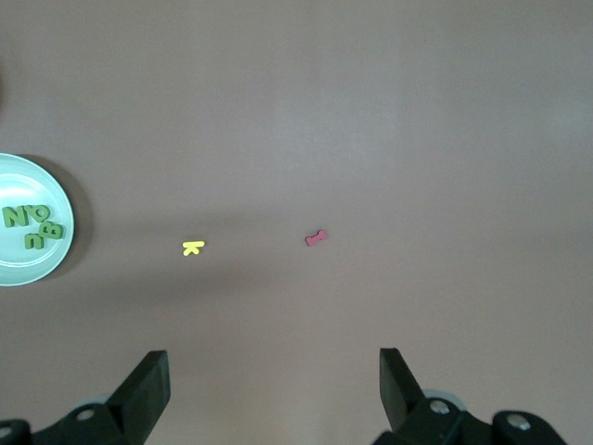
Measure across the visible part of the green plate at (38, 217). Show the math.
Physical size ≈ 17.5 cm
Edge pixels: (37, 164), (37, 280)
Apparent size = 280 − 164 = 116 px
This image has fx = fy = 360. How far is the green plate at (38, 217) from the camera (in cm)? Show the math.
Distance = focal length × physical size ÷ apparent size = 360 × 17.5 ÷ 116 = 54.3 cm
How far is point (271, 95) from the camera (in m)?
0.555
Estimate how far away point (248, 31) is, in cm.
53.7
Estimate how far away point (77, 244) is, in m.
0.563
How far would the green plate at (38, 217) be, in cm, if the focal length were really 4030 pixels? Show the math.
Distance = focal length × physical size ÷ apparent size = 4030 × 17.5 ÷ 116 = 608.0 cm
